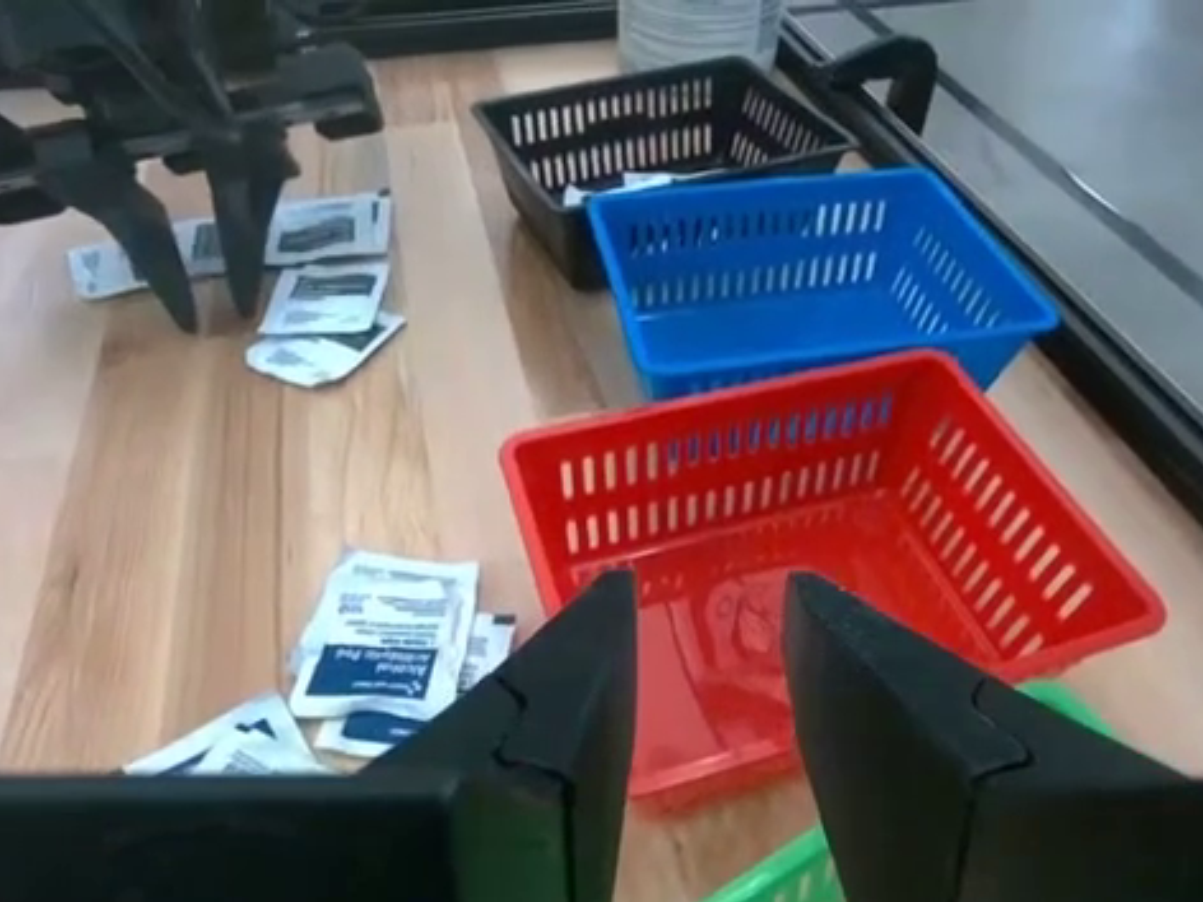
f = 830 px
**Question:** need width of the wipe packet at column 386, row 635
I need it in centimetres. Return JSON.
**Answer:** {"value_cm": 5.1}

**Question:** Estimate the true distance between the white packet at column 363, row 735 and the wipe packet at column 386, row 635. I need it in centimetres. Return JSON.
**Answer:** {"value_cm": 3.2}

